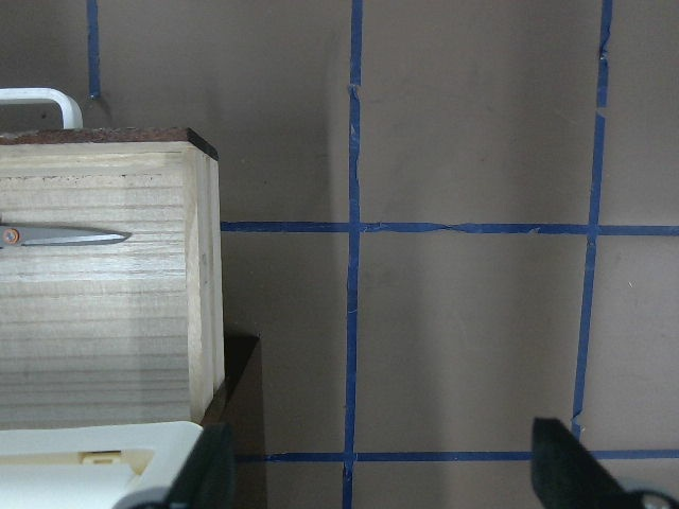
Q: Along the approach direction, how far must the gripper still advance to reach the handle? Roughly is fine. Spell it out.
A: Eighteen centimetres.
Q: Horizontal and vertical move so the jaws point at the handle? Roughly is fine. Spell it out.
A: Left: twenty-four centimetres, up: fifteen centimetres.
